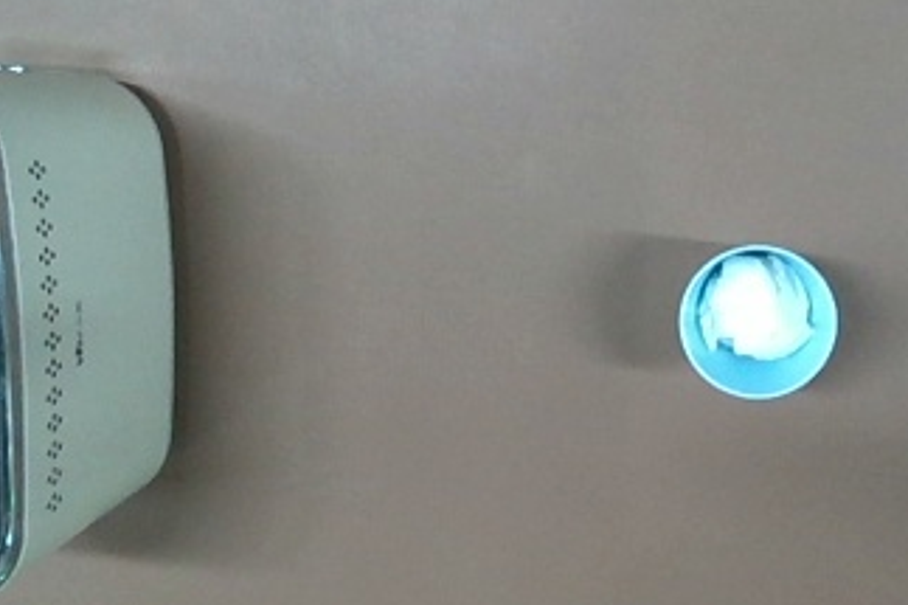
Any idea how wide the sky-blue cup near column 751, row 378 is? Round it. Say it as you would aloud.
eight centimetres
